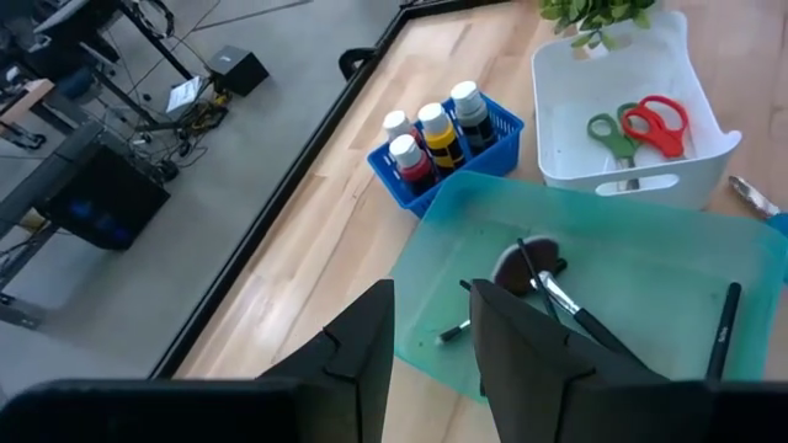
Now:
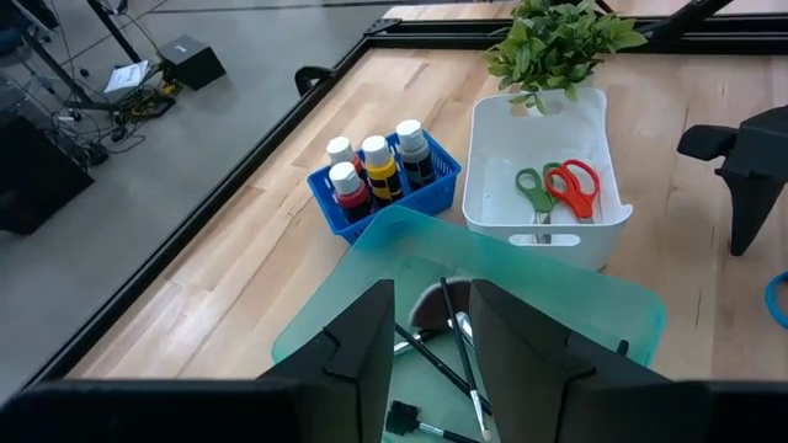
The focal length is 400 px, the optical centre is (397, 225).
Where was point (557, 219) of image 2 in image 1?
[643, 162]
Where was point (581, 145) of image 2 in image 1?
[659, 78]
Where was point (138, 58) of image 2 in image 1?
[190, 75]
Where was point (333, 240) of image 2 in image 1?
[401, 215]
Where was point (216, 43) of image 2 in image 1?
[256, 47]
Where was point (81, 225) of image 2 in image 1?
[166, 237]
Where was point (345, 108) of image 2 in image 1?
[393, 84]
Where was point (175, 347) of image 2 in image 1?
[268, 334]
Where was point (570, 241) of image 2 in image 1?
[666, 182]
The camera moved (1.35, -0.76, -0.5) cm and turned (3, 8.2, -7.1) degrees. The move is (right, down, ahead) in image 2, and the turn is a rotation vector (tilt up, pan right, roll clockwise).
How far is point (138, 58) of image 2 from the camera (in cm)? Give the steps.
Match in image 1: (190, 75)
Lens distortion: small
Corrected for the turn = (190, 75) rotated by (-3, -8.2, 7.1) degrees = (138, 57)
Shift in y = 57 - 58 = -1 px, too small to triangulate
Depth ≈ 315.9 cm
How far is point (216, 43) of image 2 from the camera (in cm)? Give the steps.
Match in image 1: (256, 47)
Lens distortion: small
Corrected for the turn = (256, 47) rotated by (-3, -8.2, 7.1) degrees = (216, 42)
Shift in y = 42 - 43 = -1 px, too small to triangulate
Depth ≈ 345.8 cm
